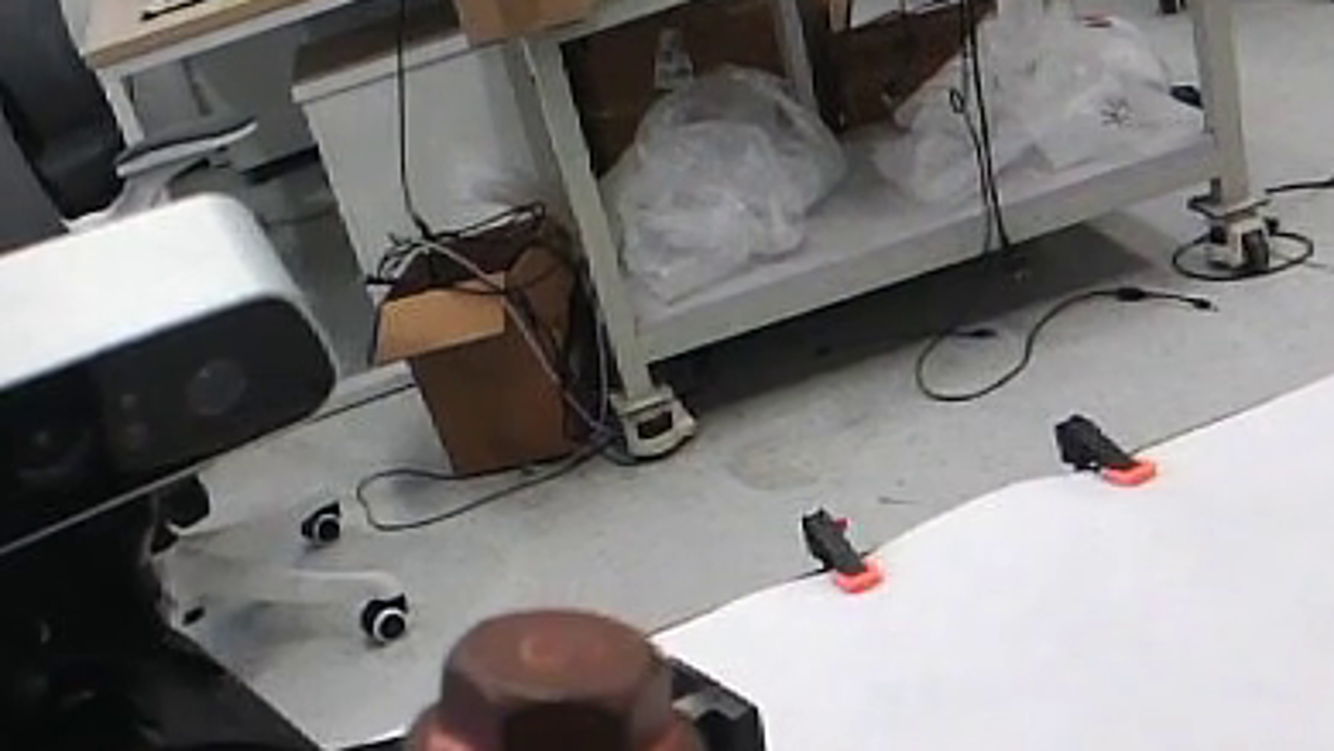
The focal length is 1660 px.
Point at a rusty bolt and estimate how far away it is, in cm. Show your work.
Location: (553, 735)
Edge pixels: (420, 721), (684, 721)
Size in pixels = 684 - 420 = 264 px
Real size ≈ 1.8 cm
Distance = focal length · real size / size in pixels = 1660 · 1.8 / 264 = 11.3 cm
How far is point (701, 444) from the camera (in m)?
2.787
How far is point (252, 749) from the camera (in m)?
0.193
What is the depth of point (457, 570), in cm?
265.0
